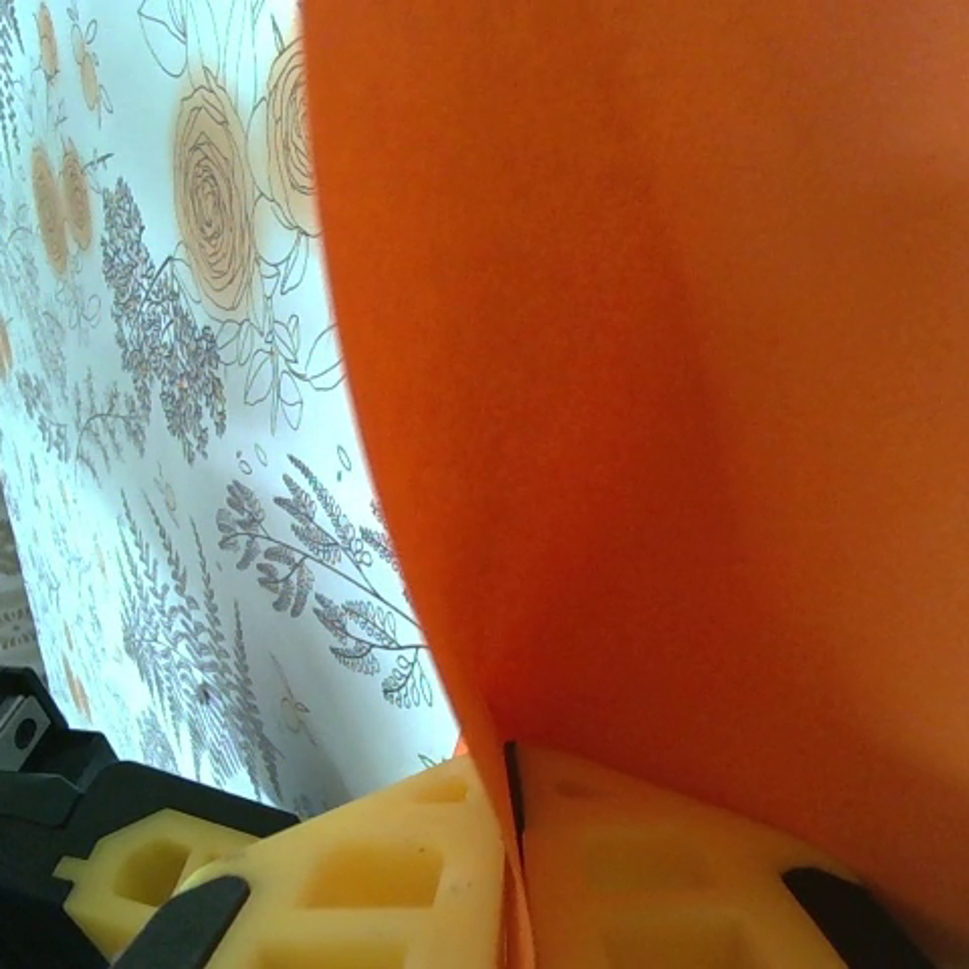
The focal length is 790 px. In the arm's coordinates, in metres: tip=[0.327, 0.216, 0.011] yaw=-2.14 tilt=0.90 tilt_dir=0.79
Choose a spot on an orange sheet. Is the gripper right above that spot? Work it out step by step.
Orange sheet: at (739, 307)
Going straight down, the gripper lands at: (549, 766)
Gap right in the picture: about 0.025 m
Gap up in the picture: about 0.056 m
Picture right, in the arm's axes = (cos(yaw), sin(yaw)) = (cos(-2.14), sin(-2.14)) = (-0.539, -0.842)
Picture up, in the arm's axes = (-sin(yaw), cos(yaw)) = (0.842, -0.539)
Move = gap right * picture right + gap up * picture up = 0.025 * (-0.539, -0.842) + 0.056 * (0.842, -0.539) = (0.034, -0.051) m
New position = tip + move = (0.327, 0.216) + (0.034, -0.051) = (0.361, 0.165) m
Length of the move = sqrt(0.034^2 + (-0.051)^2) = 0.061 m
Lined up (within 0.02 m)? 0.061 >= 0.02, so no
